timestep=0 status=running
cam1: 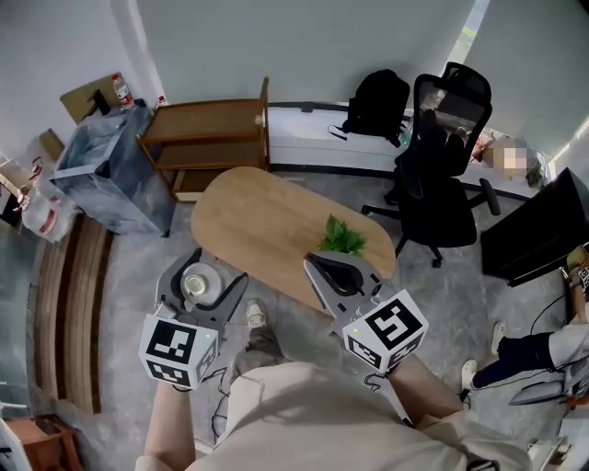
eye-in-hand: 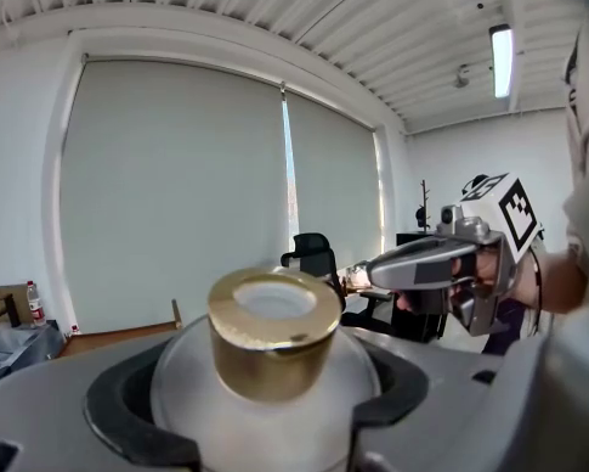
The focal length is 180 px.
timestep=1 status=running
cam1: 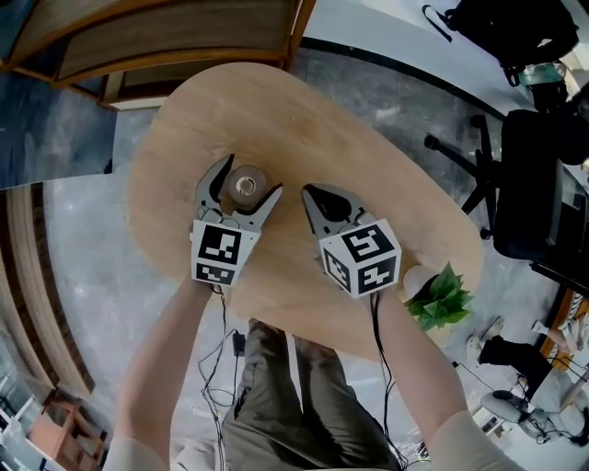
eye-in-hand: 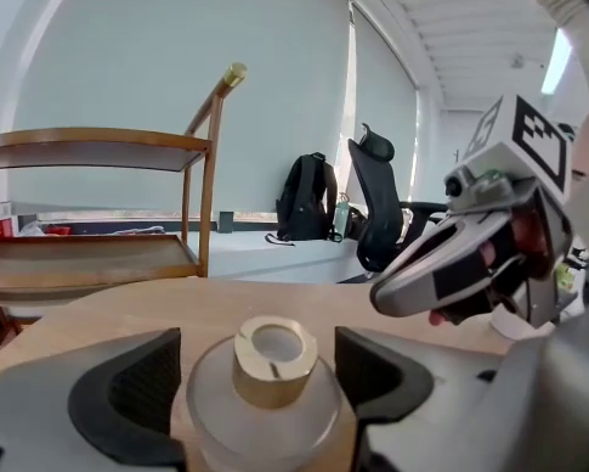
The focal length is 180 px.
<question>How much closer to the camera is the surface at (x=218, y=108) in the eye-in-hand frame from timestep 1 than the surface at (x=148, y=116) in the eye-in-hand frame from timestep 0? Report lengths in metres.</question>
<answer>0.63 meters</answer>
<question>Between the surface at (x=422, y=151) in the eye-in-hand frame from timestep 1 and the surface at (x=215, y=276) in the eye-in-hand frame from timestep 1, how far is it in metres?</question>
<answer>about 3.22 meters</answer>
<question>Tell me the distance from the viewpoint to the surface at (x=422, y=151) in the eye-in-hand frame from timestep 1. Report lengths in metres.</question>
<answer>about 2.45 meters</answer>
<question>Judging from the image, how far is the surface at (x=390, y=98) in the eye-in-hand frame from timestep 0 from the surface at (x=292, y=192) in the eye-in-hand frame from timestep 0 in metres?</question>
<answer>about 2.51 meters</answer>
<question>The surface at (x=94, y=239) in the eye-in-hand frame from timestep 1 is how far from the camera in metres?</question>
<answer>about 0.34 meters</answer>
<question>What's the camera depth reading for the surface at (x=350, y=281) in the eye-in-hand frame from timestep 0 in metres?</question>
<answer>about 2.31 meters</answer>
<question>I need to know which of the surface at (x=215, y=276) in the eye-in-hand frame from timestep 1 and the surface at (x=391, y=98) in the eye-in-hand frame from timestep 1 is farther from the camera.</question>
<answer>the surface at (x=391, y=98) in the eye-in-hand frame from timestep 1</answer>
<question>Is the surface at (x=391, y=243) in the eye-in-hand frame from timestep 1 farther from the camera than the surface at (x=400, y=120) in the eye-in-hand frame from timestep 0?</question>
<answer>no</answer>
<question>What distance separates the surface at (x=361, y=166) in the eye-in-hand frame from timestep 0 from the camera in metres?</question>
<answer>about 2.53 meters</answer>
